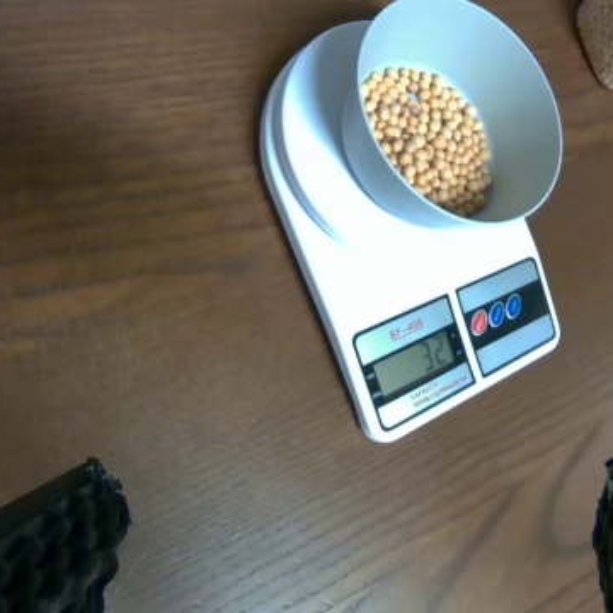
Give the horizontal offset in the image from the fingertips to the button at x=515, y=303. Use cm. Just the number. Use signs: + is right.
9.3

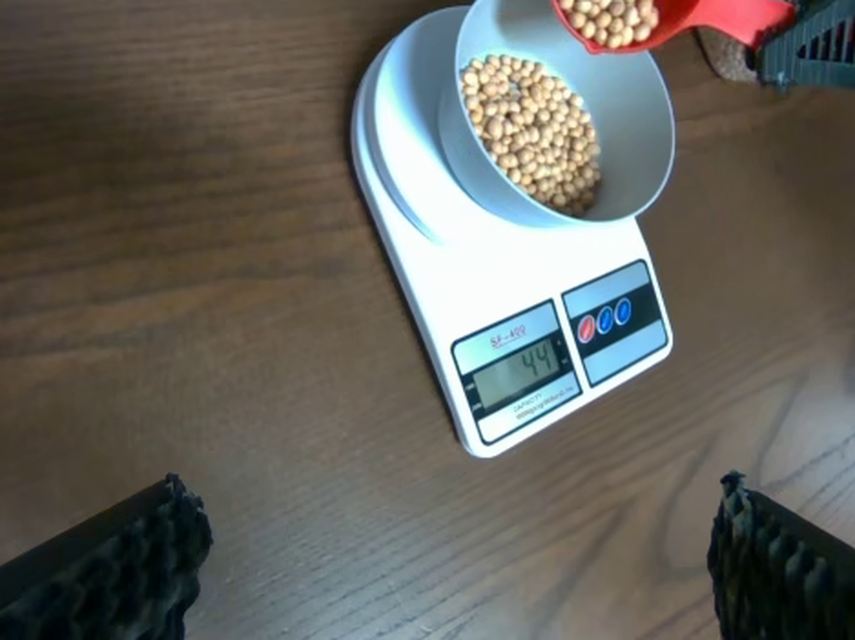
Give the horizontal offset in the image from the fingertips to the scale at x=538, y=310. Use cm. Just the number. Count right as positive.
4.0

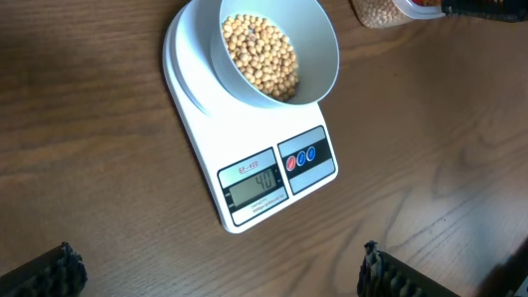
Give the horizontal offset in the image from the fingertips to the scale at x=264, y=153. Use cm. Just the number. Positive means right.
4.0

